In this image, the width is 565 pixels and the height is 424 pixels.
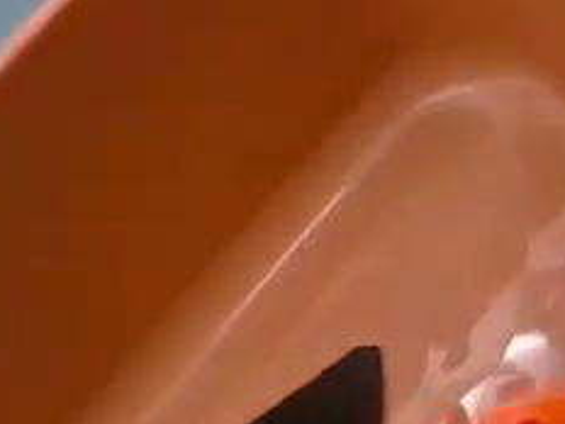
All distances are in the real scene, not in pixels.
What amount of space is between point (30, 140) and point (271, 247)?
0.217 feet

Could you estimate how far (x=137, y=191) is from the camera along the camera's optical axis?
0.507 feet

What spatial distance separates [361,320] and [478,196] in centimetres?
3.8

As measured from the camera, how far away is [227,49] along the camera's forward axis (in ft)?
0.485

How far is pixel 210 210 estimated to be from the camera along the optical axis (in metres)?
0.172

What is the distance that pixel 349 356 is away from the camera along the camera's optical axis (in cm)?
10.2

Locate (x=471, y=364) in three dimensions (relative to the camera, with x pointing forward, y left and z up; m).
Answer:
(0.165, -0.041, -0.033)

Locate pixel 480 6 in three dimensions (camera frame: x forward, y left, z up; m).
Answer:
(0.160, -0.041, 0.043)

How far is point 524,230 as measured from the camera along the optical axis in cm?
16.9

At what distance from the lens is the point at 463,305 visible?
0.169 meters

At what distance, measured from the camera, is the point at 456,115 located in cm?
18.0

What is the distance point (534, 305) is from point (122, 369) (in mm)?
91

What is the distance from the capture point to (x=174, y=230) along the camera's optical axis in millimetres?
168

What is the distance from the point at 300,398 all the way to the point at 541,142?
0.354 feet

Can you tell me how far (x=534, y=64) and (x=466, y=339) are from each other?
0.062 meters

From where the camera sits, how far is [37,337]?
0.160 m

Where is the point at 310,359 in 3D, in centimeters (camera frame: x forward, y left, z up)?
(17.6, -0.7, -3.3)
